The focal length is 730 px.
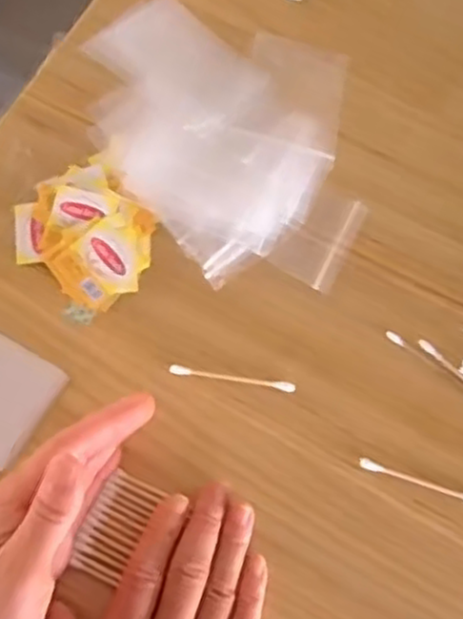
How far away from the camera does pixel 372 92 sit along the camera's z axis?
0.533 metres

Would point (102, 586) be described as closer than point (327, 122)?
Yes

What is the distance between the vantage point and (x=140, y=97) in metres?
0.481

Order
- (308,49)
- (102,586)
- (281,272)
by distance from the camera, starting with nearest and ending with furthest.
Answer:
(102,586), (281,272), (308,49)

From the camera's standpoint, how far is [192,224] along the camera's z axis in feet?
1.525

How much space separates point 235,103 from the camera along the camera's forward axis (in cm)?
49.2

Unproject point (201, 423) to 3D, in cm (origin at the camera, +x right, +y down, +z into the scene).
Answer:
(-1.8, 6.7, 44.2)

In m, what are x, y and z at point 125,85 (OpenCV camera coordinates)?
(-0.073, -0.153, 0.486)

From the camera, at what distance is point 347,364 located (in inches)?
18.03

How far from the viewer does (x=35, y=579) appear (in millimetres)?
330

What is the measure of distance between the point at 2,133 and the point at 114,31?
10.5cm

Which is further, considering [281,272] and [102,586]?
[281,272]

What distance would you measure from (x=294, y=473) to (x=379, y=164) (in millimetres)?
217

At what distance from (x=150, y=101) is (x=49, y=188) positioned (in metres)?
0.089

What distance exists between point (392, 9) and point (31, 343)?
0.374m

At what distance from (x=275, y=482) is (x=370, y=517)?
2.26 inches

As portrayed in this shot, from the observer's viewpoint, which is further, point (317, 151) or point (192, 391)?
point (317, 151)

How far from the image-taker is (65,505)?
33.8 cm

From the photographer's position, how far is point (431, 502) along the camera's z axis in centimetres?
44.6

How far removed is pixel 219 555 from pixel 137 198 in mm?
218

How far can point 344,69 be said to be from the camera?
1.706ft

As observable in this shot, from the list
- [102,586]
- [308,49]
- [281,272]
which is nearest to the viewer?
[102,586]

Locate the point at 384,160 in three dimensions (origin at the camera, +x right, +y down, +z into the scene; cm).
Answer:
(10.7, -10.4, 51.0)
